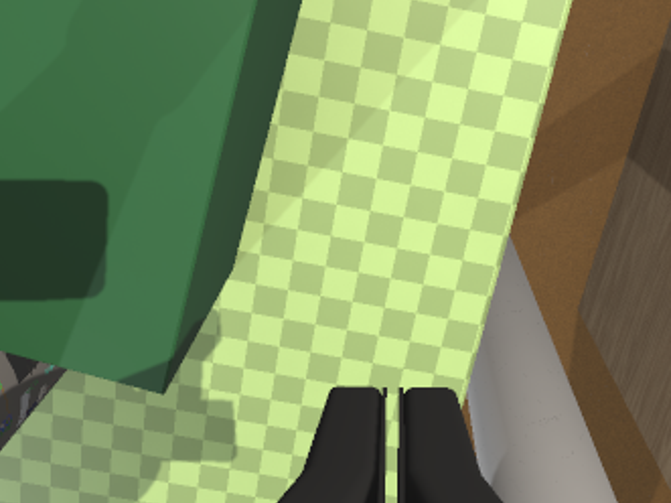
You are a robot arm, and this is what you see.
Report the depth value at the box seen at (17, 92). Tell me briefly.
Roughly 19.3 centimeters.
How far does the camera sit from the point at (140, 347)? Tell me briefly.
Around 21.9 centimeters.
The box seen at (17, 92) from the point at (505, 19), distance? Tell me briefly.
Close to 17.1 centimeters.
